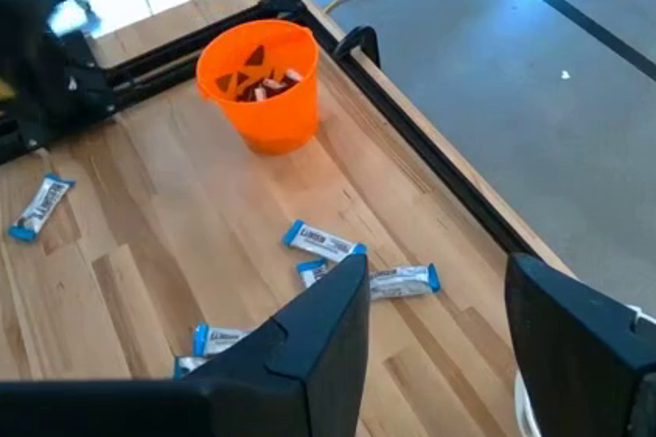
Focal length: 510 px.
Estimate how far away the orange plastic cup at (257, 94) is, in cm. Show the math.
True size ≈ 16.8 cm
Edge pixels: (257, 20), (257, 150)
Apparent size = 150 − 20 = 130 px
Depth = focal length × true size / apparent size = 510 × 16.8 / 130 = 65.9 cm
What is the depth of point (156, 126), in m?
0.711
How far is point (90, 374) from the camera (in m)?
0.522
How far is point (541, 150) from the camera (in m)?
1.741
